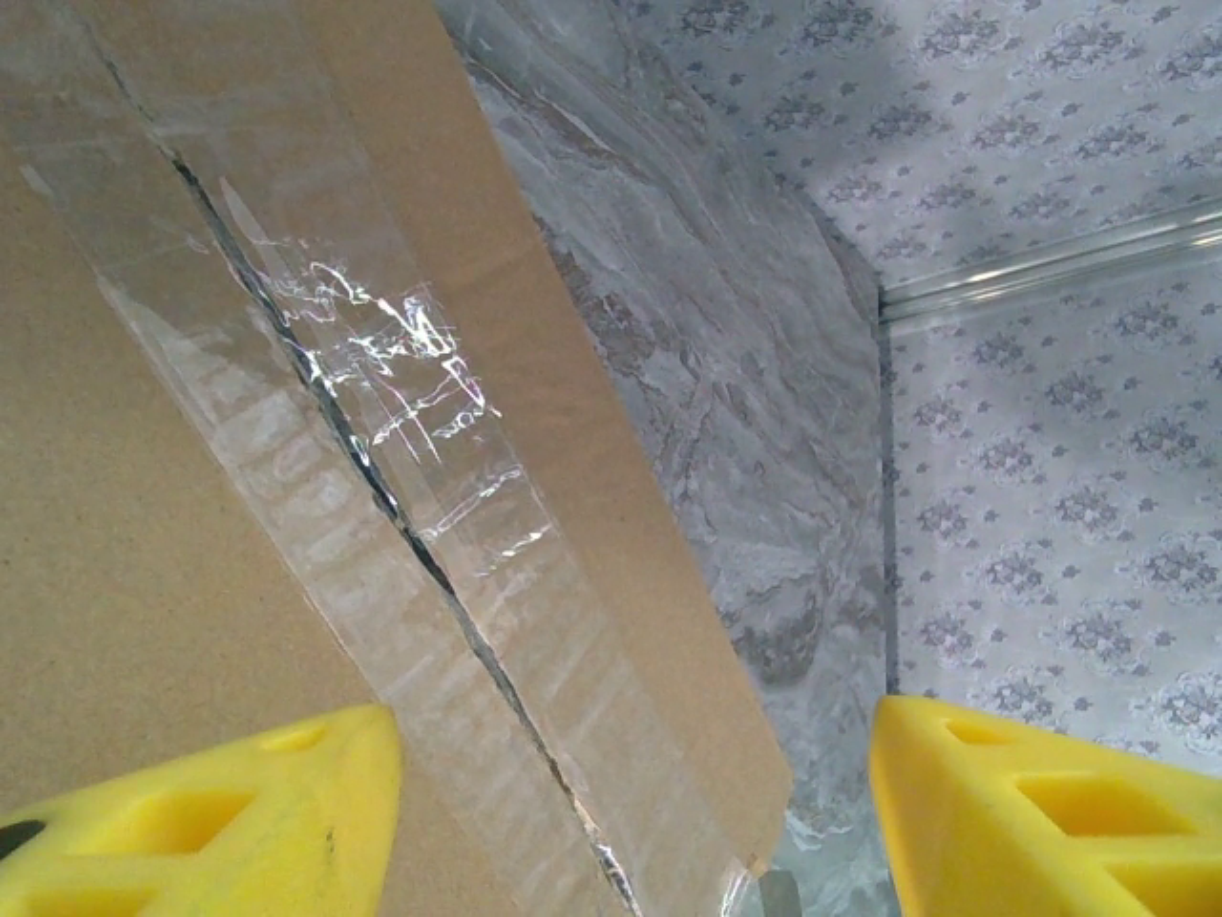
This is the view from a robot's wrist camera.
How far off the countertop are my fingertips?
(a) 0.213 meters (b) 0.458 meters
a

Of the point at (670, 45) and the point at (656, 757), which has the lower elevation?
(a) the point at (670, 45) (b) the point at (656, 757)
a

